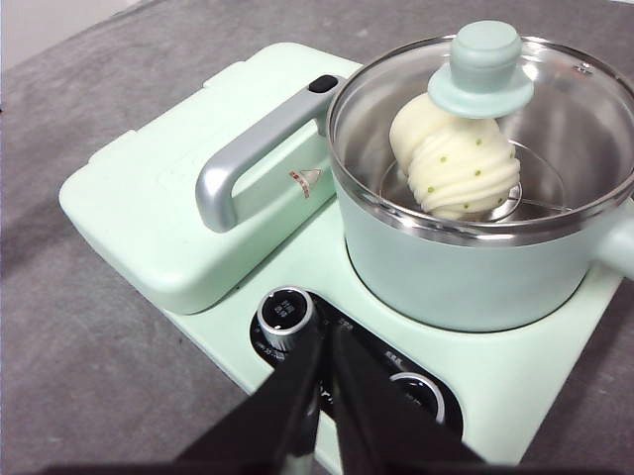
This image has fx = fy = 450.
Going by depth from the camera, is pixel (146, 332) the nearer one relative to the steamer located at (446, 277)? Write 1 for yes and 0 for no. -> 0
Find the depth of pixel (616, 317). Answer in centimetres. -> 30.5 cm
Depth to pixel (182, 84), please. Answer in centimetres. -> 58.0 cm
